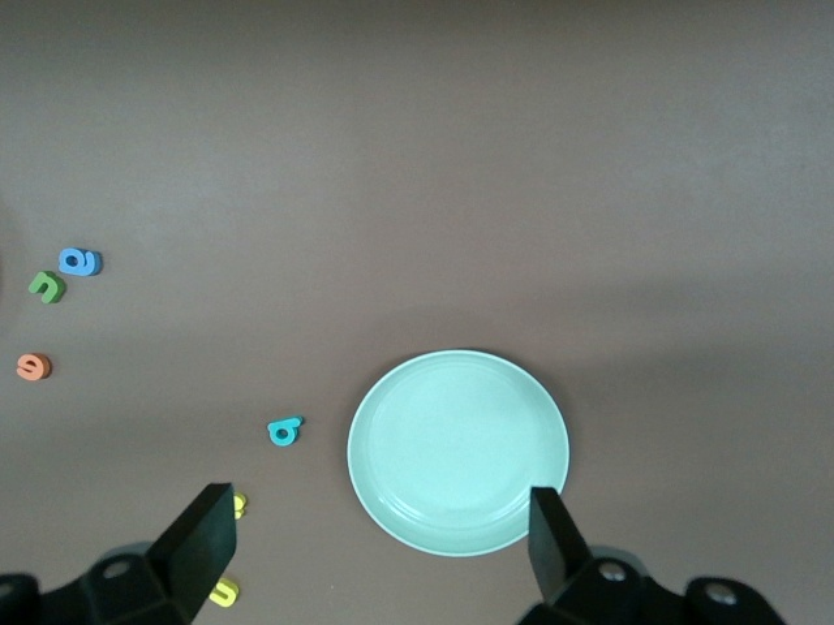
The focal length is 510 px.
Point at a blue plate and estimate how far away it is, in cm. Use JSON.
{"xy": [459, 430], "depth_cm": 47.0}
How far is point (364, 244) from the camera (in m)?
0.448
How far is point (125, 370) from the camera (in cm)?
47.7
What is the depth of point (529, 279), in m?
0.447
